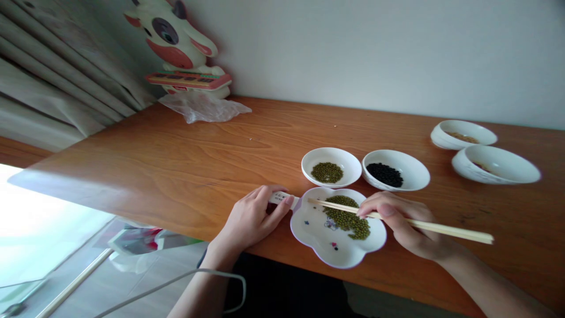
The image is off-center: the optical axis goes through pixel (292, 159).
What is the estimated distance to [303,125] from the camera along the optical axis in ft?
1.436

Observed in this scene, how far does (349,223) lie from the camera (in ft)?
0.797

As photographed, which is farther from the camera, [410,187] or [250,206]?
[410,187]

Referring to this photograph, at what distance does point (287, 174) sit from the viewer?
319 mm

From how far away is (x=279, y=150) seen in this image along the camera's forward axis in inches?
14.48

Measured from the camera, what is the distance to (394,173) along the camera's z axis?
303 millimetres

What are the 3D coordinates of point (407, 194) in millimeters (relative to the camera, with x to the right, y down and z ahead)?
(238, 97, 285)

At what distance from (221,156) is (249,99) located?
373 mm

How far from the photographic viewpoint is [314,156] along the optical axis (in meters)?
0.304

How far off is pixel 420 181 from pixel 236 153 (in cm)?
41.0

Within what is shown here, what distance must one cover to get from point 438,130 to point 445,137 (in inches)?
1.10

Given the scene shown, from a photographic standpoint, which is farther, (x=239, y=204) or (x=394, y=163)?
(x=394, y=163)

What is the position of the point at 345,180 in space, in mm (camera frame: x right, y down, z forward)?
(110, 58, 287)

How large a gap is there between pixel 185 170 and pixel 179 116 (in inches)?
12.63

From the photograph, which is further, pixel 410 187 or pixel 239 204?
pixel 410 187

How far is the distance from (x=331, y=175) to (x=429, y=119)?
18.76 inches

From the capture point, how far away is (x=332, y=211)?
0.842ft

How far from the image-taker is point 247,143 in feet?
1.263

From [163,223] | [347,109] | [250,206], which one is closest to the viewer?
[250,206]

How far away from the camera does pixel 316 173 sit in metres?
0.310

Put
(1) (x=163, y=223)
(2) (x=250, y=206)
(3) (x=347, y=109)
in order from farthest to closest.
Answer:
(3) (x=347, y=109), (1) (x=163, y=223), (2) (x=250, y=206)

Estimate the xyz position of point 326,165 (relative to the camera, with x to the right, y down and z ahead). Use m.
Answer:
(0.079, 0.019, 0.321)

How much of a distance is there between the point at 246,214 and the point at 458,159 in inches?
18.10
